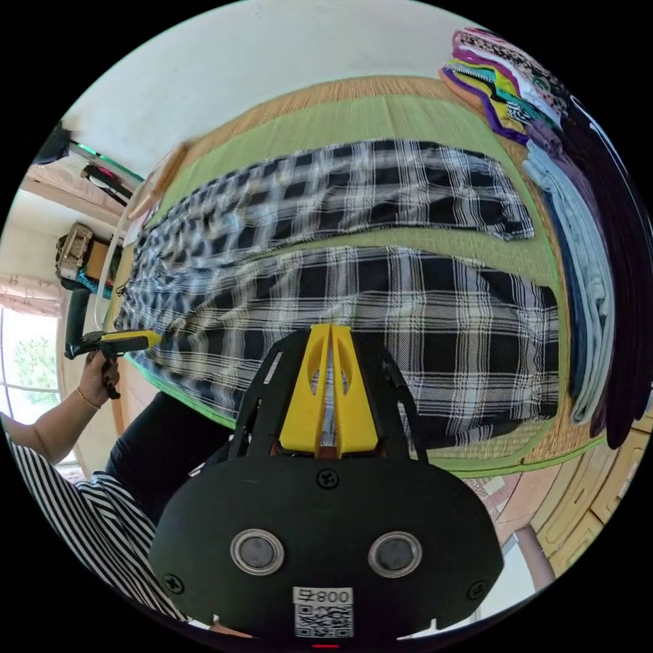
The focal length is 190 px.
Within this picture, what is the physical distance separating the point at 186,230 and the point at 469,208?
49.5cm

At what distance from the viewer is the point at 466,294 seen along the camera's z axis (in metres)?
0.150

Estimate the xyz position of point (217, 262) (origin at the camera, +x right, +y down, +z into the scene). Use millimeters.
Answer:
(-173, -107, 252)

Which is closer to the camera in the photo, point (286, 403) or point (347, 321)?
point (286, 403)

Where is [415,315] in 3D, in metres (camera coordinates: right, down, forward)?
(0.077, -0.015, 0.163)

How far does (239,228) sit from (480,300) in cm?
32.2

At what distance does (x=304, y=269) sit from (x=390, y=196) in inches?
5.14

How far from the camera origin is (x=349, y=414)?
6.9 centimetres

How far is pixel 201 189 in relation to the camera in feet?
1.035

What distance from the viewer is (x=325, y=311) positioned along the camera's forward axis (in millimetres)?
189

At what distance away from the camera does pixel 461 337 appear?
0.147m

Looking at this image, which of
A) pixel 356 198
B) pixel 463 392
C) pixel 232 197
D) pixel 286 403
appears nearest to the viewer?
pixel 286 403

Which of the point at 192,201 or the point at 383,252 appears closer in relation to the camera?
the point at 383,252

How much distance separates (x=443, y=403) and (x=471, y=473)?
89 mm

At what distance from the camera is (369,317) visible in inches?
6.92

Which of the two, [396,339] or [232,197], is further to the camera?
[232,197]

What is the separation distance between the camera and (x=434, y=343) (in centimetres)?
15.4

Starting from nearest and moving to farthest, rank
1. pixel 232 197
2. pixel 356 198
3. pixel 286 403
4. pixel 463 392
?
pixel 286 403
pixel 463 392
pixel 356 198
pixel 232 197

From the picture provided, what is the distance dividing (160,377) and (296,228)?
0.333 meters

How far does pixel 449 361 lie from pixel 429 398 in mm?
37

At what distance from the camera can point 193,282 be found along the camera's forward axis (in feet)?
0.874

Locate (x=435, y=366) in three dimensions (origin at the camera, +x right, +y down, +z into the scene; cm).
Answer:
(9.3, 3.0, 15.1)

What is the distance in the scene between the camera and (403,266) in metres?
0.171
